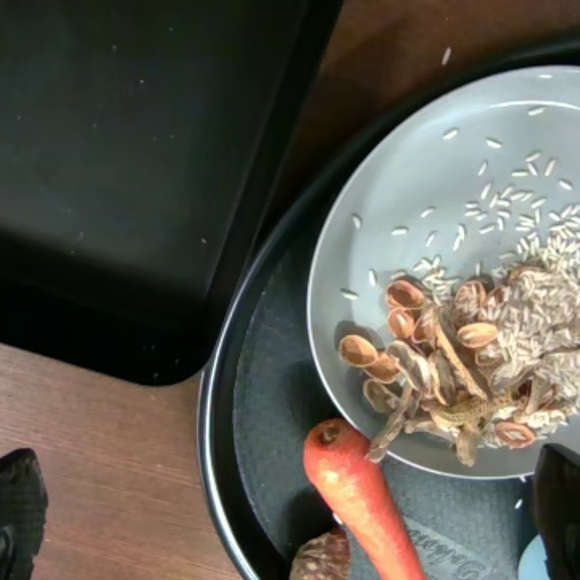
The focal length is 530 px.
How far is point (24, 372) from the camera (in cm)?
25.0
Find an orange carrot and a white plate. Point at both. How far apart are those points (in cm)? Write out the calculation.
Orange carrot: pixel (347, 477), depth ≈ 24.4 cm
White plate: pixel (575, 113), depth ≈ 21.3 cm
Offset across the image ≈ 18.4 cm
Depth offset = 24.4 − 21.3 = 3.1 cm
Straight-line distance = √(offset across the image² + depth offset²) = √(18.4² + 3.1²) = 18.7 cm
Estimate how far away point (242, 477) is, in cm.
27.0
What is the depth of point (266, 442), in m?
0.26
